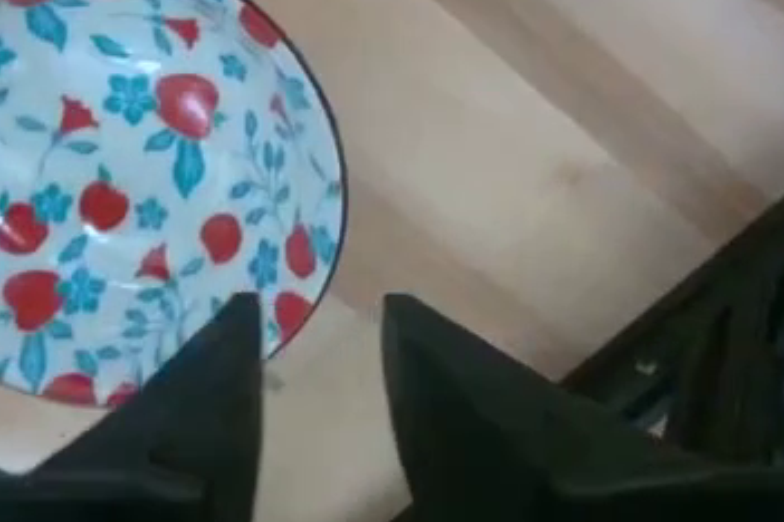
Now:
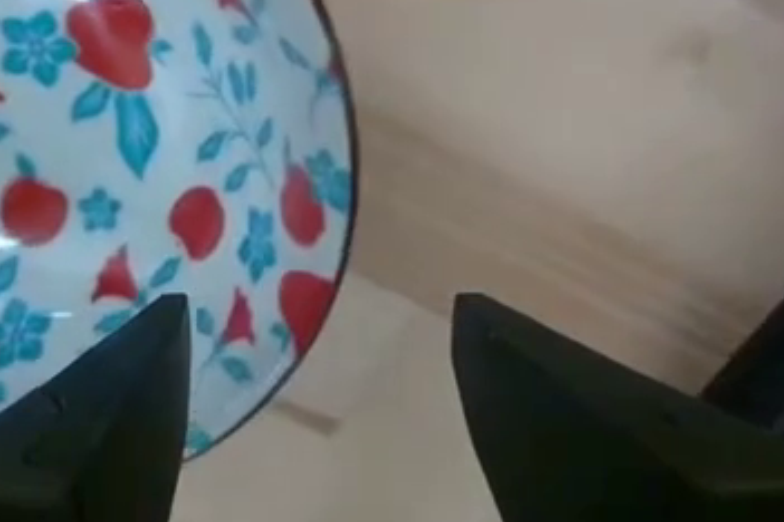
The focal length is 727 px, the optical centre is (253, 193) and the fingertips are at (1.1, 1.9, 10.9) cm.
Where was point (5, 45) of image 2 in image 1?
[109, 92]
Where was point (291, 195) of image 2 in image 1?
[294, 242]
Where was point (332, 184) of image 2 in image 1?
[324, 247]
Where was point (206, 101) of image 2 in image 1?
[244, 159]
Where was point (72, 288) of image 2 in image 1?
[123, 265]
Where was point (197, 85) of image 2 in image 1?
[240, 148]
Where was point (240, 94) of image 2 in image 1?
[269, 163]
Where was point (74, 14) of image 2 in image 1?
[163, 82]
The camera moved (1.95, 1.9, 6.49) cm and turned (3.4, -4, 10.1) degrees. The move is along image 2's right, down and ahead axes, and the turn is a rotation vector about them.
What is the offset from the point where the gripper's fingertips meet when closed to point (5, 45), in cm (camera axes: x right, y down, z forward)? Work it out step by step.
Match in image 1: (109, 92)
Lens distortion: small
Without the rotation = (109, 92) rotated by (-3.4, 4, -10.1) degrees = (150, 158)
Shift in x = 150 − 5 = 145 px
Pixels from centre = 150 − 253 = -103 px
Depth = (focal length × move right − pixels from centre × move ahead) / shift = (727 × 1.95 − (-103) × 6.49) / 145 = (1417.65 − (-668.47)) / 145 = 2086.12 / 145 = 14.4 cm
Right of the camera = (x − centre x) × depth / focal length = (5 − 253) × 14.4 / 727 = -4.9 cm
Down from the camera = (y − centre y) × depth / focal length = (45 − 193) × 14.4 / 727 = -2.9 cm
Offset = (right, down, depth) − fingertips = (-4.9, -2.9, 14.4) − (1.1, 1.9, 10.9) = (-6.0, -4.8, 3.5) cm
Would the fingertips close on that exact spot? no
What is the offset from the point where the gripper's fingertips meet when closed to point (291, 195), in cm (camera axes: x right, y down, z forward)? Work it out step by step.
Match in image 1: (294, 242)
Lens distortion: small
Without the rotation = (294, 242) rotated by (-3.4, 4, -10.1) degrees = (357, 273)
Shift in y = 273 − 195 = 78 px
Pixels from centre = 273 − 193 = 80 px
Depth = (focal length × move down − pixels from centre × move ahead) / shift = (727 × 1.9 − 80 × 6.49) / 78 = (1381.3 − 519.2) / 78 = 862.1 / 78 = 11.1 cm
Right of the camera = (x − centre x) × depth / focal length = (291 − 253) × 11.1 / 727 = 0.6 cm
Down from the camera = (y − centre y) × depth / focal length = (195 − 193) × 11.1 / 727 = 0.0 cm
Offset = (right, down, depth) − fingertips = (0.6, 0.0, 11.1) − (1.1, 1.9, 10.9) = (-0.5, -1.9, 0.2) cm
Would the fingertips close on that exact spot? maybe
